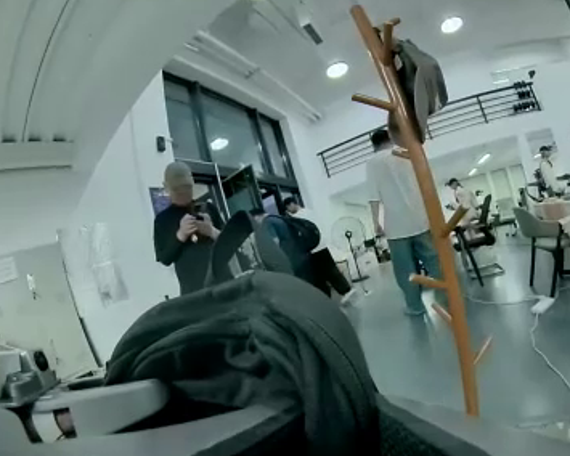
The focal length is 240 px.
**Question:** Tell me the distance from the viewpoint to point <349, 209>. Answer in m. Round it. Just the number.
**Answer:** 6.6

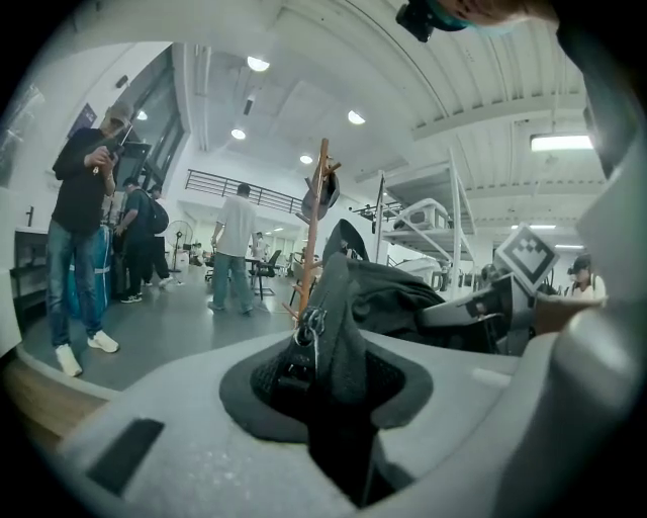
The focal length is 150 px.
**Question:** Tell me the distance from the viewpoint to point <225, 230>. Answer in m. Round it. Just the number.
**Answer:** 1.8

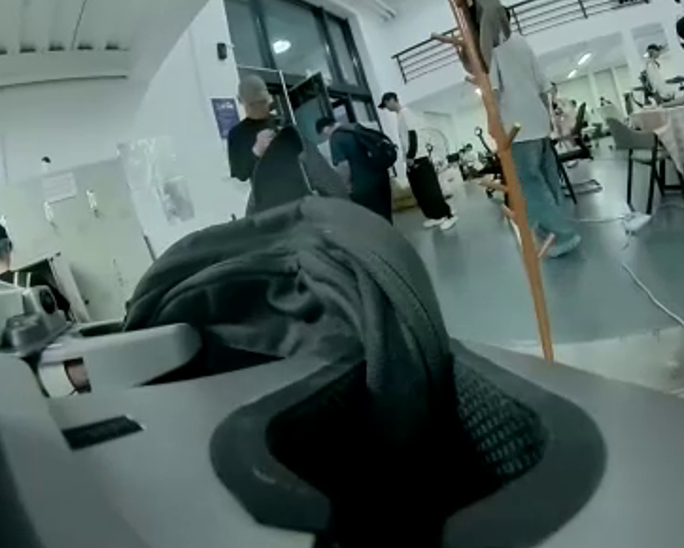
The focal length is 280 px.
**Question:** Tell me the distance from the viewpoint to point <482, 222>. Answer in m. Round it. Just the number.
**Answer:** 2.9

